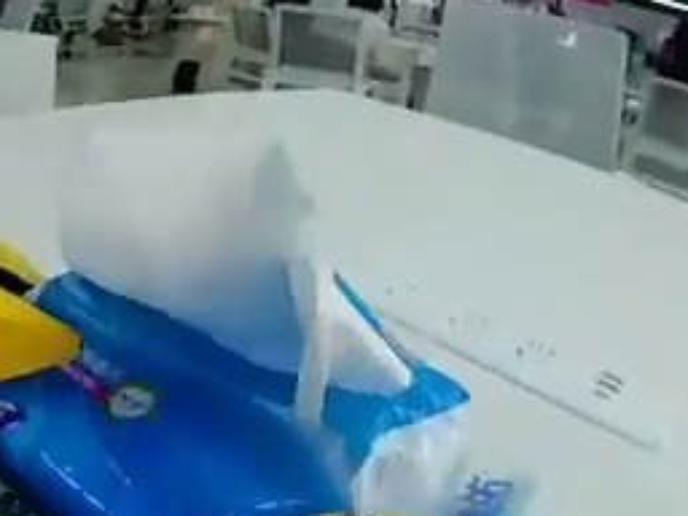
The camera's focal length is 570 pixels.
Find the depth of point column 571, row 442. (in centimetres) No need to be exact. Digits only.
22
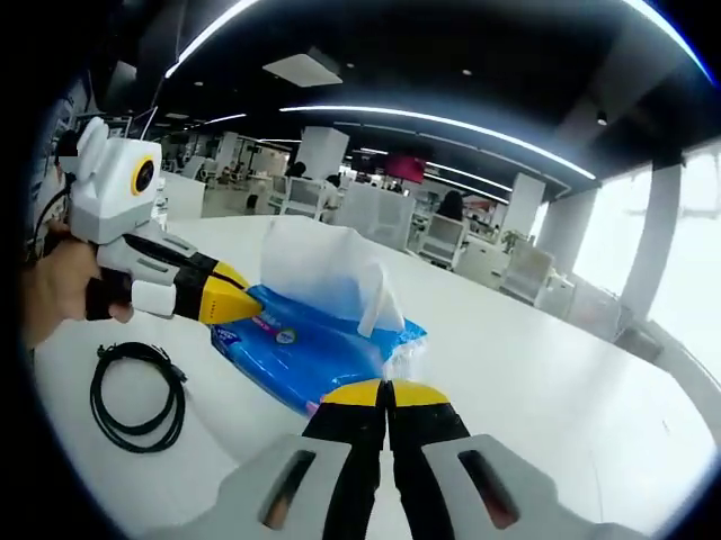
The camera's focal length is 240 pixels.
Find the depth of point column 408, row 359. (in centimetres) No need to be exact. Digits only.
14
